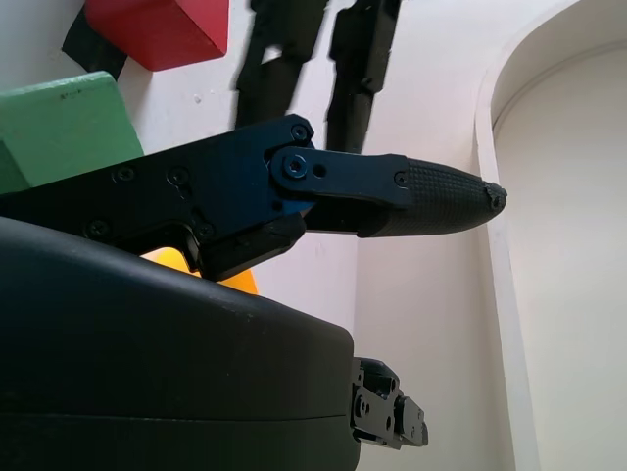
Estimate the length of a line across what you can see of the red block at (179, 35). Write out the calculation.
True span ~ 6.0 cm
Opposite edges: (102, 35), (226, 35)
Apparent span = 226 - 102 = 124 px
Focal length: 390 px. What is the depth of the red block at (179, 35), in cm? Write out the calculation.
Depth = focal length * true span / apparent span = 390 * 6.0 / 124 = 18.9 cm
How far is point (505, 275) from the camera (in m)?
0.698
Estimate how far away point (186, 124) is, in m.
0.254
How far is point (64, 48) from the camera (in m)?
0.168
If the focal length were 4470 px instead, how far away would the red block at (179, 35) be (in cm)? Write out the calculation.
Depth = focal length * true span / apparent span = 4470 * 6.0 / 124 = 216.3 cm
